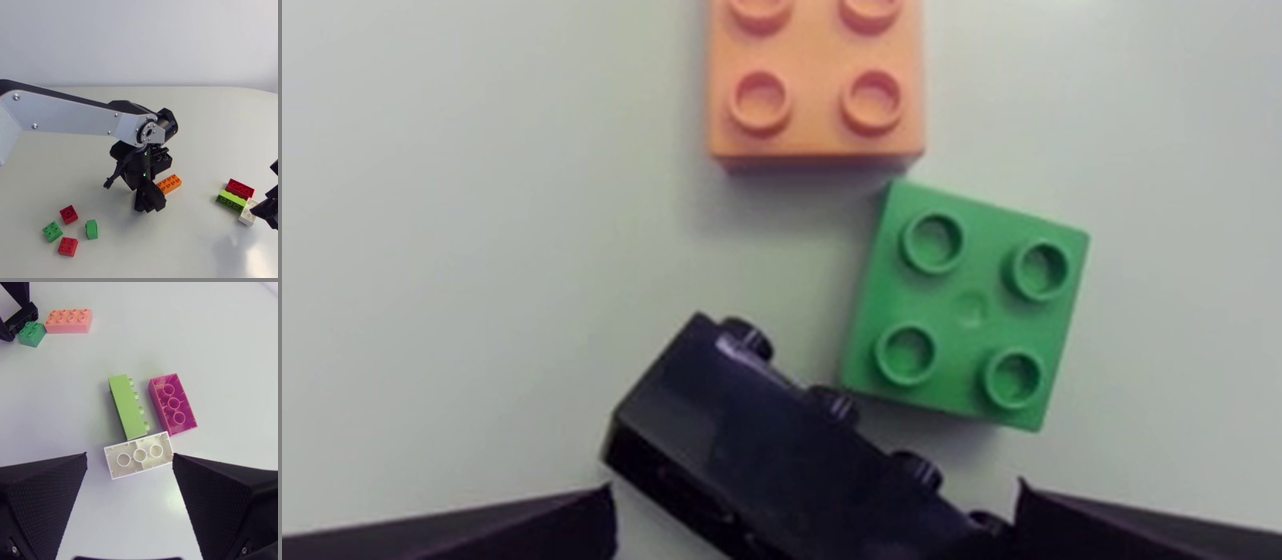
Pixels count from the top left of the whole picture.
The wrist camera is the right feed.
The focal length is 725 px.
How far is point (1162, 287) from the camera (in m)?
0.121
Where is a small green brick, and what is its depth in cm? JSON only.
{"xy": [964, 304], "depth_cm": 10.3}
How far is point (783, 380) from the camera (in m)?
0.098
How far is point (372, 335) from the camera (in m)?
0.123
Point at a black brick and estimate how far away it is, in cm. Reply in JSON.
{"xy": [780, 488], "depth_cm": 9.6}
